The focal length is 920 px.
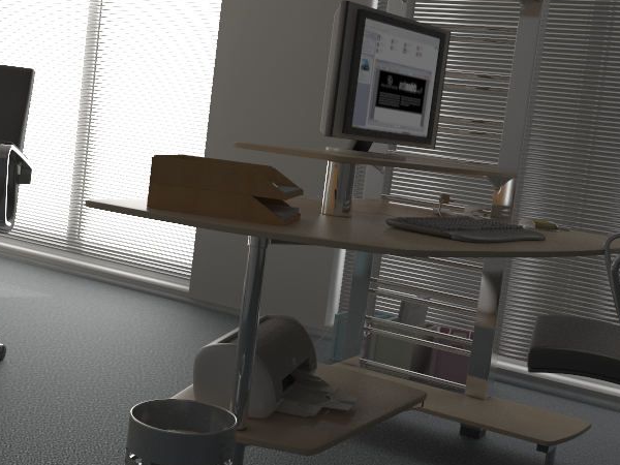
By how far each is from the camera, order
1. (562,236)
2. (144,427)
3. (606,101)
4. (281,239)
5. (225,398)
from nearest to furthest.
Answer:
(144,427)
(281,239)
(225,398)
(562,236)
(606,101)

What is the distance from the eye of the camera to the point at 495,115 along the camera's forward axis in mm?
3940

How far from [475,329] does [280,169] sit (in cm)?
164

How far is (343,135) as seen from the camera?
259cm

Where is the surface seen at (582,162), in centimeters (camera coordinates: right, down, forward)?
(111, -29, 376)

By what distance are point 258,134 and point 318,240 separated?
2.67m

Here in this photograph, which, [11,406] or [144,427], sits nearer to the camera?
[144,427]

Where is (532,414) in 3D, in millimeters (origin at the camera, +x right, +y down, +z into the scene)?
(708, 580, 2926)

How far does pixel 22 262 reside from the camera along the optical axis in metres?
5.22

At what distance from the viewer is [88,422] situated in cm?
275

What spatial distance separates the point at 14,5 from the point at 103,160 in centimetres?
125

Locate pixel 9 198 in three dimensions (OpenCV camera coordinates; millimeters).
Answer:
(-1086, -122, 3303)

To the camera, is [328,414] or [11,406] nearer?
[328,414]

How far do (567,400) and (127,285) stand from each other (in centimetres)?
235

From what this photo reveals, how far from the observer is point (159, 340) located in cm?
384

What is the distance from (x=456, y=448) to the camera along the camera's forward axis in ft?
9.61

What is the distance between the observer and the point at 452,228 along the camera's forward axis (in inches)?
86.1

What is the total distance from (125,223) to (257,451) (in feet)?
8.30

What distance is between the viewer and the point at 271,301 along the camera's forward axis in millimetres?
4445

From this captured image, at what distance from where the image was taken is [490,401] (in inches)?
119

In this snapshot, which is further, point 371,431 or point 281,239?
point 371,431

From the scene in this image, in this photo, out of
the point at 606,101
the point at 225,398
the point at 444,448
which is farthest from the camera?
the point at 606,101

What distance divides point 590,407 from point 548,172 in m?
0.97
